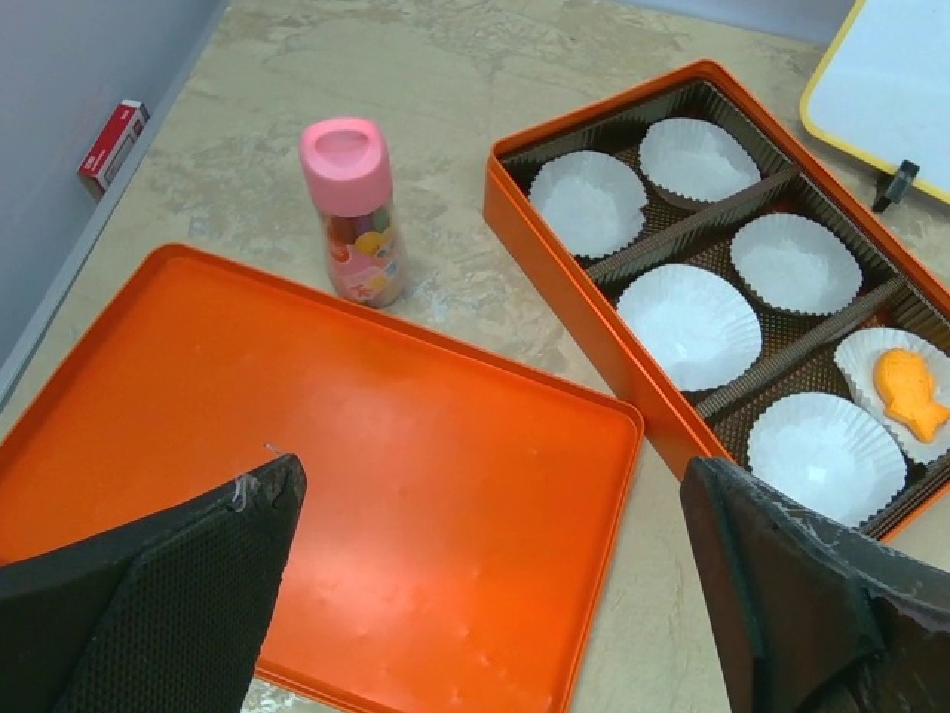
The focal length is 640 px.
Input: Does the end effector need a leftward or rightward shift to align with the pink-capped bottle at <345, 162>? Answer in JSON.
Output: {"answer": "left"}
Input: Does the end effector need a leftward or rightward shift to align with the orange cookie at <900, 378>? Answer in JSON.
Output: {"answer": "right"}
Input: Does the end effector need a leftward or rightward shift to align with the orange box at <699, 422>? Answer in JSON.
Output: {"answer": "right"}
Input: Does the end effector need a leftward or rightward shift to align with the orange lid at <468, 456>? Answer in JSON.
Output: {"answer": "left"}
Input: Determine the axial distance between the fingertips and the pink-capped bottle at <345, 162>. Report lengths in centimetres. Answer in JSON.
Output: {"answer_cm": 19.3}
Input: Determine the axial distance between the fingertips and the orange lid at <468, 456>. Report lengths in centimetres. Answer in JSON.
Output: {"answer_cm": 12.7}
